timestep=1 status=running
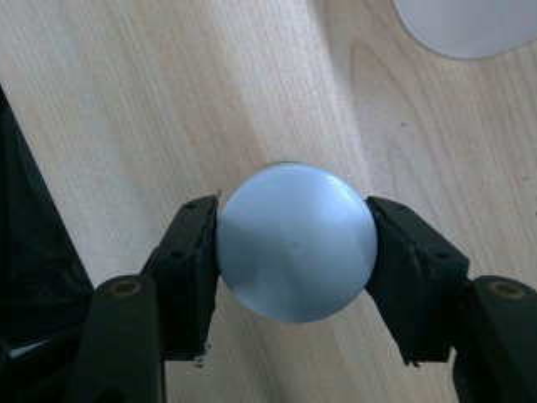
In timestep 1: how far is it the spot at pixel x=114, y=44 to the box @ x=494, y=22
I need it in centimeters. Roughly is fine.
14 cm
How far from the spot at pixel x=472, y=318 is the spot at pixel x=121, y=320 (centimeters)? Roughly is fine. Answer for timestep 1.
6 cm
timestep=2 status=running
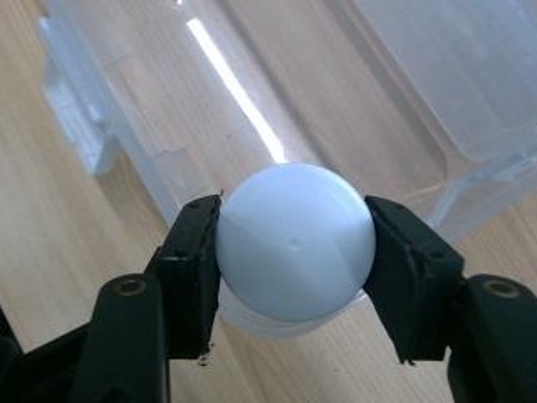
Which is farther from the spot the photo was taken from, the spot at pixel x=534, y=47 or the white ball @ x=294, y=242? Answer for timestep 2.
the spot at pixel x=534, y=47
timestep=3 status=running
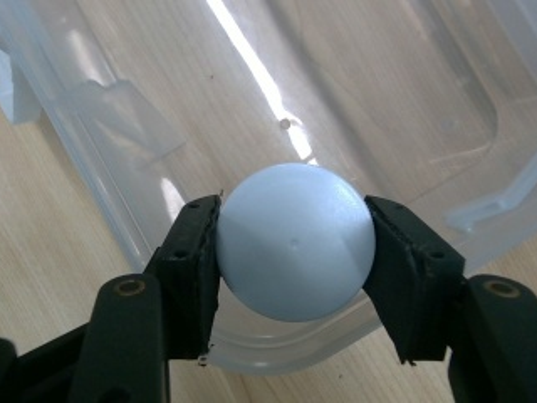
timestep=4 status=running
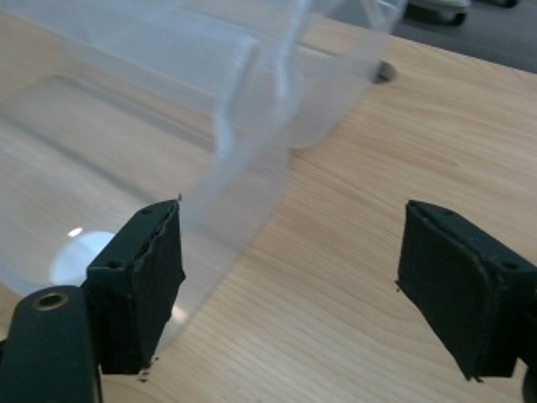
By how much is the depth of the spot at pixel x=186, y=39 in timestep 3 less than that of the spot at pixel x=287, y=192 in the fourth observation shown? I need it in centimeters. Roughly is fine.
9 cm
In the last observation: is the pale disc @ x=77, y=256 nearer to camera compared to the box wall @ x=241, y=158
no
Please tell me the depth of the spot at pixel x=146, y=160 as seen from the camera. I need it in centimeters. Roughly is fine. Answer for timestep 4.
31 cm
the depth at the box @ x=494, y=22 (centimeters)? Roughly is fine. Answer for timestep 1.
13 cm
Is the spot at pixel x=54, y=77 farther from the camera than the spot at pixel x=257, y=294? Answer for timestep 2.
yes
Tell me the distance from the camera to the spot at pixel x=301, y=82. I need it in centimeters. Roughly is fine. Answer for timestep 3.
20 cm
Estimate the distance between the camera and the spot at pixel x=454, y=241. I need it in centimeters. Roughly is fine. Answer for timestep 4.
8 cm
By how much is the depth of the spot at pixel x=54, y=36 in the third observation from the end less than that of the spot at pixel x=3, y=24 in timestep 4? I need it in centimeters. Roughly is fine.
29 cm
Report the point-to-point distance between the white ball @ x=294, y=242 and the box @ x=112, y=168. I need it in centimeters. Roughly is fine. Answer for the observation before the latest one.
15 cm
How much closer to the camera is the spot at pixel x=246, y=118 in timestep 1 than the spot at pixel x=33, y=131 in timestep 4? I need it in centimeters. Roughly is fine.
19 cm
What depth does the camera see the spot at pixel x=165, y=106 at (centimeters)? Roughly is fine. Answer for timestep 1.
14 cm
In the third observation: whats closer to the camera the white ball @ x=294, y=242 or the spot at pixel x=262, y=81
the white ball @ x=294, y=242
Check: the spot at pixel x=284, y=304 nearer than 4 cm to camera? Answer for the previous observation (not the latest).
no
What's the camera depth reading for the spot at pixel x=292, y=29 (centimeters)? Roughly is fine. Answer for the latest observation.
21 cm
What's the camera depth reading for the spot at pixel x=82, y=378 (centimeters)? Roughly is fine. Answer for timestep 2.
5 cm
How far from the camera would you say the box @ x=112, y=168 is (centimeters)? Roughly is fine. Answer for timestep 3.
20 cm
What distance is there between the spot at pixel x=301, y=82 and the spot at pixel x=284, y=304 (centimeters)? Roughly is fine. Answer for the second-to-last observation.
15 cm
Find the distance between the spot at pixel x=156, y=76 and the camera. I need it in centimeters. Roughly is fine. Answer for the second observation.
27 cm
